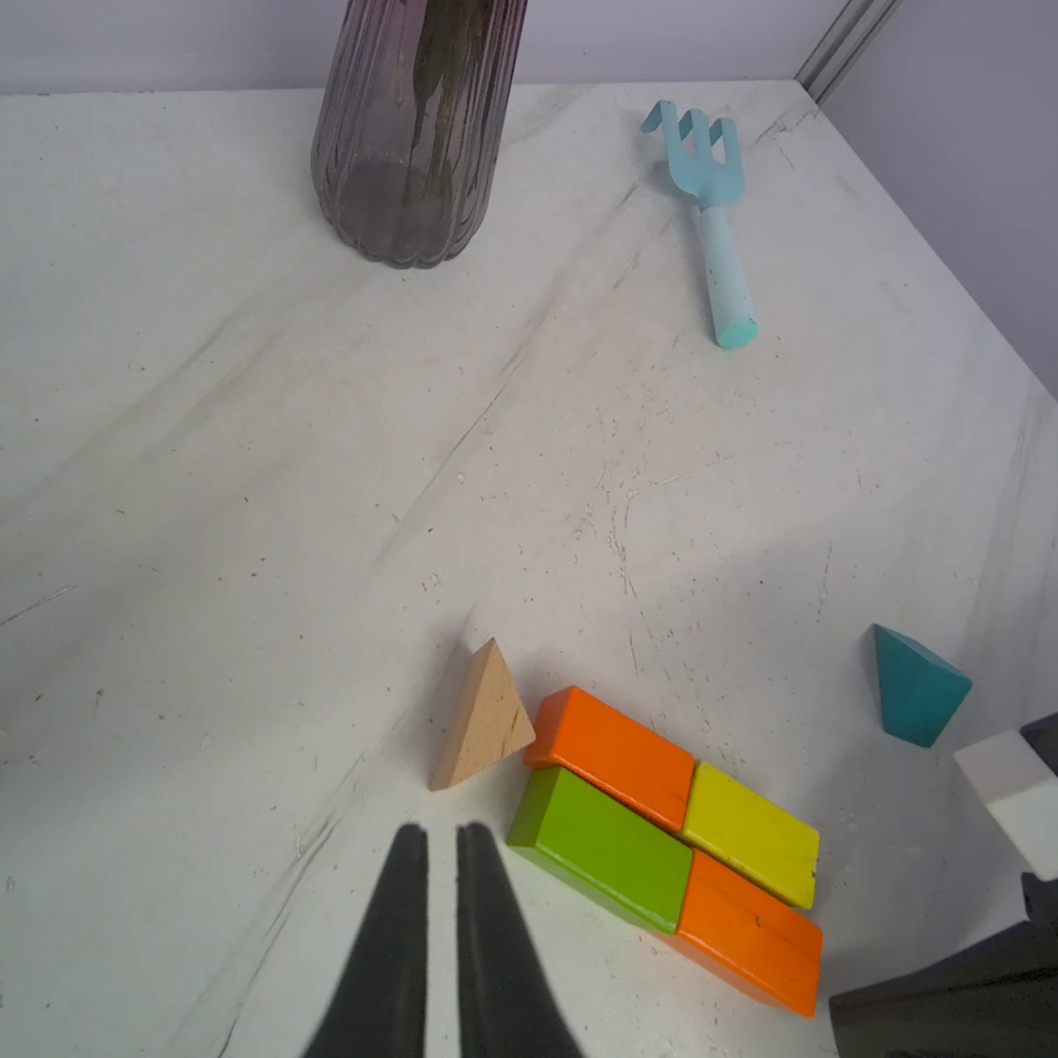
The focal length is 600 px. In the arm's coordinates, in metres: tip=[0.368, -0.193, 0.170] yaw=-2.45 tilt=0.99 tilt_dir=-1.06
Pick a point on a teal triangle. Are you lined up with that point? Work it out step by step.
Teal triangle: pixel (920, 685)
Spot straight below the gripper: (343, 863)
Gap right in the picture ≈ 0.288 m
Gap up in the picture ≈ 0.075 m
Picture right, in the arm's axes = (cos(yaw), sin(yaw)) = (cos(-2.45), sin(-2.45)) = (-0.770, -0.638)
Picture up, in the arm's axes = (-sin(yaw), cos(yaw)) = (0.638, -0.770)
Move = gap right × picture right + gap up × picture up = 0.288 × (-0.770, -0.638) + 0.075 × (0.638, -0.770) = (-0.174, -0.241) m
New position = tip + move = (0.368, -0.193) + (-0.174, -0.241) = (0.194, -0.434) m
Length of the move = √((-0.174)² + (-0.241)²) = 0.297 m
Lined up (within 0.02 m)? 0.297 ≥ 0.02, so no
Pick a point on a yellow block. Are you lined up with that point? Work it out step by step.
Yellow block: pixel (732, 824)
Spot straight below the gripper: (343, 863)
Gap right in the picture ≈ 0.152 m
Gap up in the picture ≈ 0.012 m
Picture right, in the arm's axes = (cos(yaw), sin(yaw)) = (cos(-2.45), sin(-2.45)) = (-0.770, -0.638)
Picture up, in the arm's axes = (-sin(yaw), cos(yaw)) = (0.638, -0.770)
Move = gap right × picture right + gap up × picture up = 0.152 × (-0.770, -0.638) + 0.012 × (0.638, -0.770) = (-0.109, -0.106) m
New position = tip + move = (0.368, -0.193) + (-0.109, -0.106) = (0.259, -0.299) m
Length of the move = √((-0.109)² + (-0.106)²) = 0.152 m
Lined up (within 0.02 m)? 0.152 ≥ 0.02, so no
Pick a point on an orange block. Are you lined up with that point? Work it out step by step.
Orange block: pixel (591, 740)
Spot straight below the gripper: (343, 863)
Gap right in the picture ≈ 0.091 m
Gap up in the picture ≈ 0.040 m
Picture right, in the arm's axes = (cos(yaw), sin(yaw)) = (cos(-2.45), sin(-2.45)) = (-0.770, -0.638)
Picture up, in the arm's axes = (-sin(yaw), cos(yaw)) = (0.638, -0.770)
Move = gap right × picture right + gap up × picture up = 0.091 × (-0.770, -0.638) + 0.040 × (0.638, -0.770) = (-0.045, -0.089) m
New position = tip + move = (0.368, -0.193) + (-0.045, -0.089) = (0.323, -0.282) m
Length of the move = √((-0.045)² + (-0.089)²) = 0.100 m
Lined up (within 0.02 m)? 0.100 ≥ 0.02, so no
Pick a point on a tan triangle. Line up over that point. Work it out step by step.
Tan triangle: pixel (491, 729)
Spot straight below the gripper: (343, 863)
Gap right in the picture ≈ 0.049 m
Gap up in the picture ≈ 0.042 m
Picture right, in the arm's axes = (cos(yaw), sin(yaw)) = (cos(-2.45), sin(-2.45)) = (-0.770, -0.638)
Picture up, in the arm's axes = (-sin(yaw), cos(yaw)) = (0.638, -0.770)
Move = gap right × picture right + gap up × picture up = 0.049 × (-0.770, -0.638) + 0.042 × (0.638, -0.770) = (-0.011, -0.064) m
New position = tip + move = (0.368, -0.193) + (-0.011, -0.064) = (0.357, -0.257) m
Length of the move = √((-0.011)² + (-0.064)²) = 0.065 m
Already lined up (within 0.02 m)? 0.065 ≥ 0.02, so no
